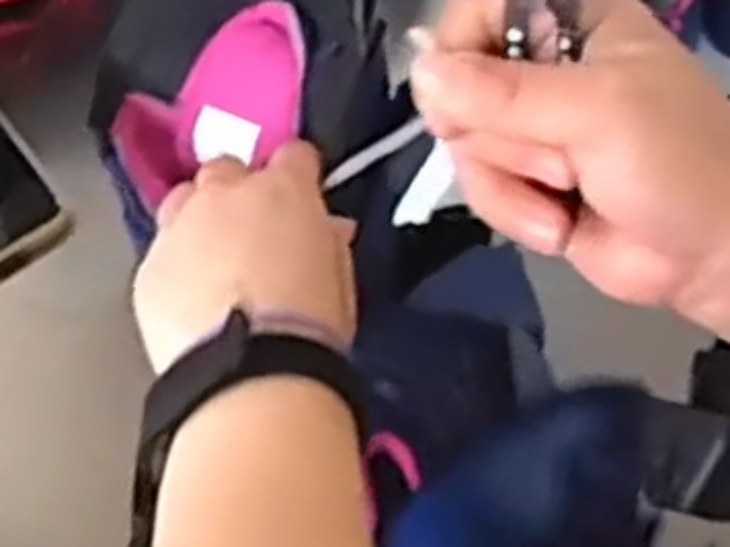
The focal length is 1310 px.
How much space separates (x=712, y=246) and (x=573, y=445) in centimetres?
12.4

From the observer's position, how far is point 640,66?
0.33 meters

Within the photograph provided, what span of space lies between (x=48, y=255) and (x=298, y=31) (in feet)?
0.68

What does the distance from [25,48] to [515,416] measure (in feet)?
1.23

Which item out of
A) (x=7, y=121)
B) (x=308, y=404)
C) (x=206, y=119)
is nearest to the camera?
(x=308, y=404)

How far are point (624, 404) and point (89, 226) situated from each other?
0.30 meters

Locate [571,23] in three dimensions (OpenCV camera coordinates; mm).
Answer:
(55, -66, 343)

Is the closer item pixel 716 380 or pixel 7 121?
pixel 716 380

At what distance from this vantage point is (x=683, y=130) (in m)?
0.33

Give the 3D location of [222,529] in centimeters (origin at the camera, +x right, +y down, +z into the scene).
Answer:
(-3.3, 5.9, 30.8)

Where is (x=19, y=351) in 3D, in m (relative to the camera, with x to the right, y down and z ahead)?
(-0.169, 0.038, 0.644)

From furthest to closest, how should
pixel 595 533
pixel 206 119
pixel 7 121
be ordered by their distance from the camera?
pixel 7 121 → pixel 206 119 → pixel 595 533

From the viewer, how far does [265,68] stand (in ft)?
1.73

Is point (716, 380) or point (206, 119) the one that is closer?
point (716, 380)

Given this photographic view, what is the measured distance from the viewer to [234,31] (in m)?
0.54

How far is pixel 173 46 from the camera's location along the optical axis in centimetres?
57.6

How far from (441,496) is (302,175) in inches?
4.65

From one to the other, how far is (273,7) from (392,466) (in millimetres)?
195

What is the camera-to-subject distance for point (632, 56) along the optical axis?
33.3 cm

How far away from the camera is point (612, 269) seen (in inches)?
14.23

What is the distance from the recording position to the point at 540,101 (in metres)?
0.33

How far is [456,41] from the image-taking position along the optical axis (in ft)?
1.15
